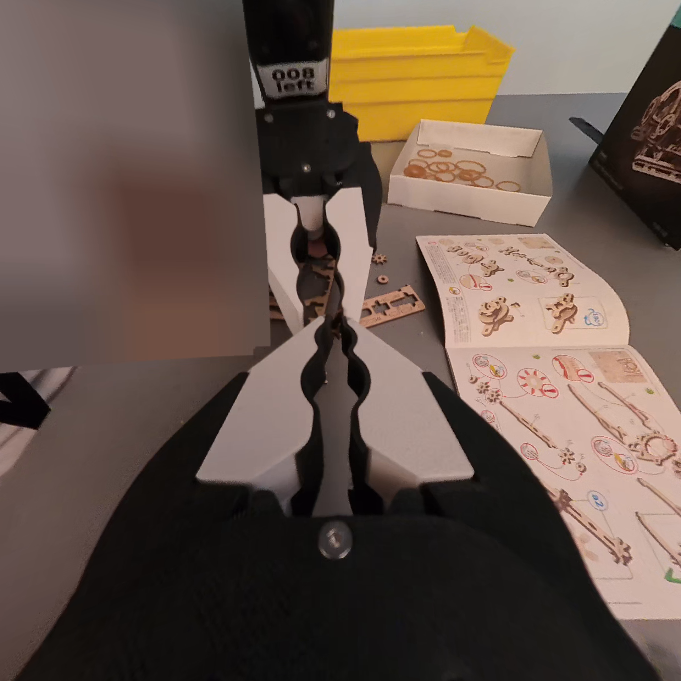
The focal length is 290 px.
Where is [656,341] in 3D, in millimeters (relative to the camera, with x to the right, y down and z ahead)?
(248, 1, 224)

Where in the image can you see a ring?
(383, 279)

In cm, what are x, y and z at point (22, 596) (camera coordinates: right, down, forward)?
(-15.8, 12.7, 14.2)

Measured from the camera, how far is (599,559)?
0.478ft

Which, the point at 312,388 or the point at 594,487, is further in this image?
the point at 594,487

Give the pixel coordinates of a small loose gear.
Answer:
(379, 258)

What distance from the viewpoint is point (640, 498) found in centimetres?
16.1

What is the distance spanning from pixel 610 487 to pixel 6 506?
350mm

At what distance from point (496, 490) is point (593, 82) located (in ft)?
9.92

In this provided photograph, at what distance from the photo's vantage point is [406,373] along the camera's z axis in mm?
94

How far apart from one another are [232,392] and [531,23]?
3168 mm

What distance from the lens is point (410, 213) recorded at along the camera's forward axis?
13.37 inches

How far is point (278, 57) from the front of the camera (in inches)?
5.76

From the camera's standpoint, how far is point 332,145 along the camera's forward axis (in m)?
0.18

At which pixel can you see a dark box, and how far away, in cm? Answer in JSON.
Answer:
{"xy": [644, 147], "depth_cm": 31.5}

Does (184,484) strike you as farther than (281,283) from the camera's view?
No

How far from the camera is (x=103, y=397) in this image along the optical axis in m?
0.21

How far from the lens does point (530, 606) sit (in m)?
0.04

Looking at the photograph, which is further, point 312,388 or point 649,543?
point 649,543

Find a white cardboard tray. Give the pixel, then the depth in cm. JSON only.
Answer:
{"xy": [468, 206], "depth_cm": 32.2}

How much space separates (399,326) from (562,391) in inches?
4.82

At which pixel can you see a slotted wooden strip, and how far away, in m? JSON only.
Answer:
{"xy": [390, 308], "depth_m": 0.247}
